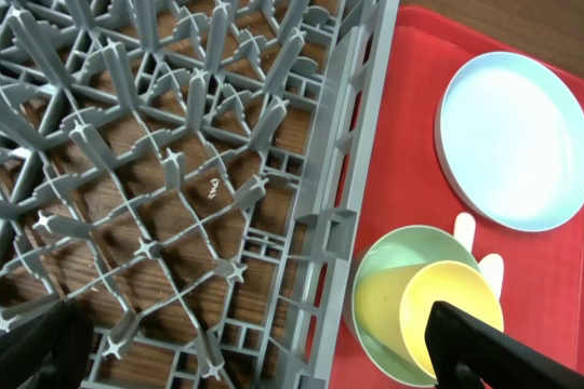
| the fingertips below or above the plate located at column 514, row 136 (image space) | Below. |
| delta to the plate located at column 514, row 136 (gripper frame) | Right 26.8 cm / down 3.3 cm / forward 28.5 cm. |
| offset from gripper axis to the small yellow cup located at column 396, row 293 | Right 9.0 cm / down 8.5 cm. |
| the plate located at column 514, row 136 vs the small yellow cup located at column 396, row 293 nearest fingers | The small yellow cup. |
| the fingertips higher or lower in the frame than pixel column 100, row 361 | Higher. |
